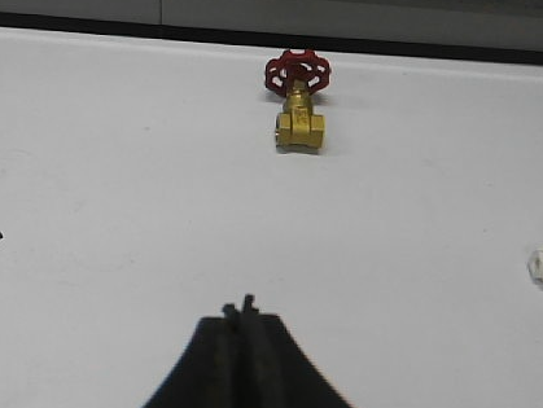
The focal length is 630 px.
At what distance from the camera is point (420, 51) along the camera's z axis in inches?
22.66

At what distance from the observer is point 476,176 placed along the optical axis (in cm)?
47.7

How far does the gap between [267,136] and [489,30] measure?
224mm

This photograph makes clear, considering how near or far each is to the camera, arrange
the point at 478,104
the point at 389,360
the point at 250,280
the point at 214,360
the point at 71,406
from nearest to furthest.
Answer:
the point at 214,360 < the point at 71,406 < the point at 389,360 < the point at 250,280 < the point at 478,104

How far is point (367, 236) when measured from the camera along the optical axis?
0.428m

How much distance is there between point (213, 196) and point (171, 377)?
34.1 cm

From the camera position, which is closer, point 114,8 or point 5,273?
point 5,273

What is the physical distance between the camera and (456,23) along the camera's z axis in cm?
55.1

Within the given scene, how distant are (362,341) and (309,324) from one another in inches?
1.26

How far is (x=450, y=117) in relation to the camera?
0.521 m

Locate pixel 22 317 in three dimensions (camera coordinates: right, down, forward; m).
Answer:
(-0.142, 0.065, 0.356)

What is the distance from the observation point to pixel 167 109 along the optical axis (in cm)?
49.0

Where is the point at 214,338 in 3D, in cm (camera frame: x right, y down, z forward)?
(-1.0, 2.4, 11.2)

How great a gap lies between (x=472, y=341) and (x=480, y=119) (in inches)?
8.28

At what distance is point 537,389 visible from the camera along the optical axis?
1.198 feet

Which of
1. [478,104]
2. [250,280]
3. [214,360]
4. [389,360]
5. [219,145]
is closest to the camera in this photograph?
[214,360]

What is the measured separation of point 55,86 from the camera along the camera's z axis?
1.620 feet

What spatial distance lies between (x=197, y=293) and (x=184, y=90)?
19.5 centimetres

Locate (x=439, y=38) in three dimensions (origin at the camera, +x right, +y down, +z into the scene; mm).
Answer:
(145, -144, 565)

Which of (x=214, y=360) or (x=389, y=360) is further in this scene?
(x=389, y=360)

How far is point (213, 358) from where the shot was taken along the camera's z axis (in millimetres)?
104

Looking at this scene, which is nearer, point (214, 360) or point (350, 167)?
point (214, 360)

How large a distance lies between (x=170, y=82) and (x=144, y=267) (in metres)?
0.186
